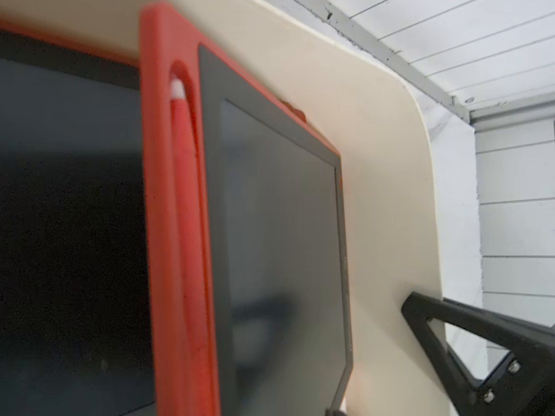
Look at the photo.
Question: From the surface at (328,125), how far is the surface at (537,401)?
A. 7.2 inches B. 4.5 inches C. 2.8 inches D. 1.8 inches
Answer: A.

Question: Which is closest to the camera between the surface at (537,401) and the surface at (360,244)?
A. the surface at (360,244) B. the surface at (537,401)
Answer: B.

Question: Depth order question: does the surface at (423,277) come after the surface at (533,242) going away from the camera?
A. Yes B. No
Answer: B.

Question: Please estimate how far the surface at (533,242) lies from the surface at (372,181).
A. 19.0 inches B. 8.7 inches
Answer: A.

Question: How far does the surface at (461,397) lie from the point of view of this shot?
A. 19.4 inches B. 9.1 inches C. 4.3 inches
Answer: B.

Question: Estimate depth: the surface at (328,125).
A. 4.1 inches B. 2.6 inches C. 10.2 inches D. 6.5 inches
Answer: C.

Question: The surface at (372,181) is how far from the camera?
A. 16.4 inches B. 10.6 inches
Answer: B.

